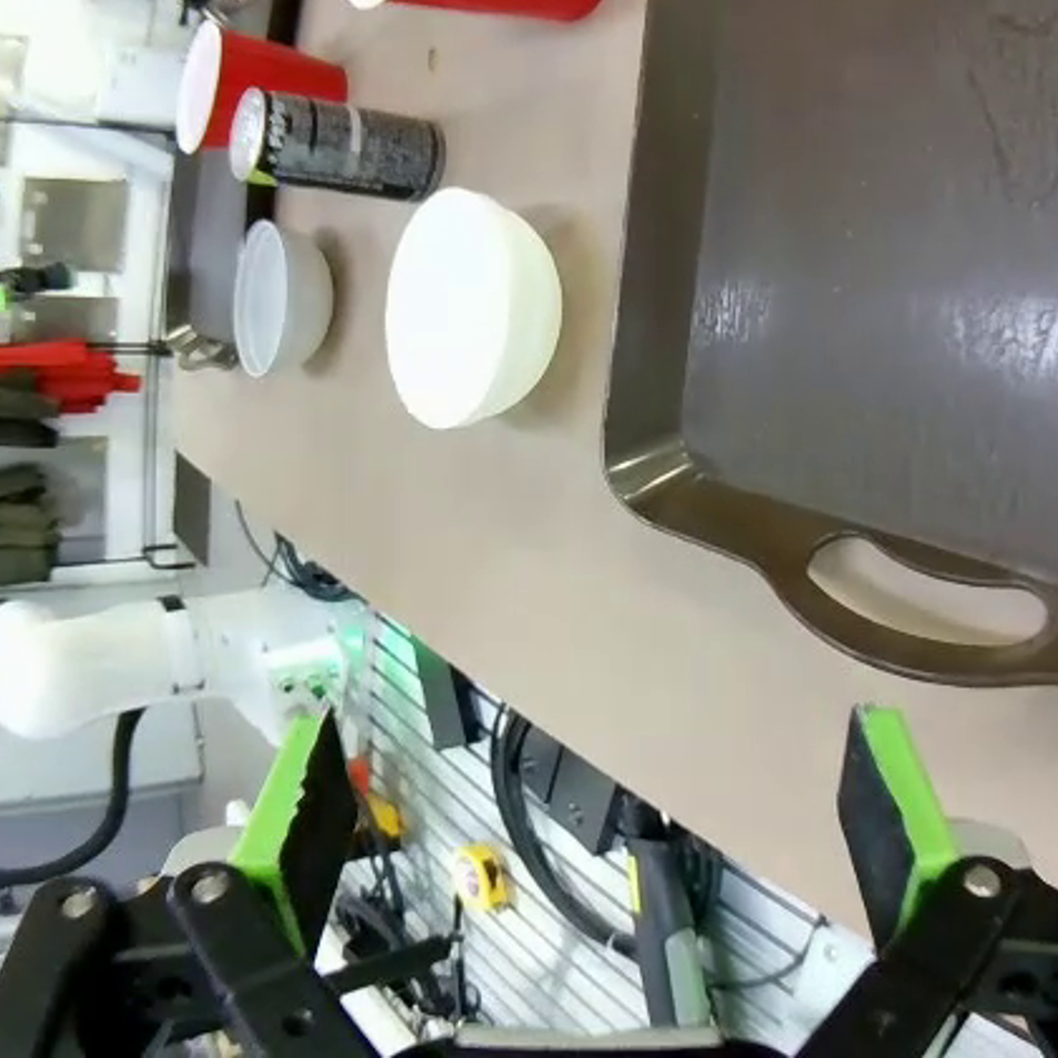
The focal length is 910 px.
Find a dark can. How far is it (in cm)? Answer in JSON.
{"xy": [293, 139], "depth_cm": 44.9}
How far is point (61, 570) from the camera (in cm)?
355.7
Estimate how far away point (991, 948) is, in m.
0.077
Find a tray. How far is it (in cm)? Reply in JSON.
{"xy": [998, 295], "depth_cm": 25.4}
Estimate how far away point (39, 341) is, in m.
3.482
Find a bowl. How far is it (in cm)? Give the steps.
Pixel: (477, 295)
Opposite edges: (473, 192), (473, 421)
Size in the image = 421 − 192 = 229 px
Real size ≈ 10.4 cm
Depth = focal length × real size / size in the image = 910 × 10.4 / 229 = 41.3 cm
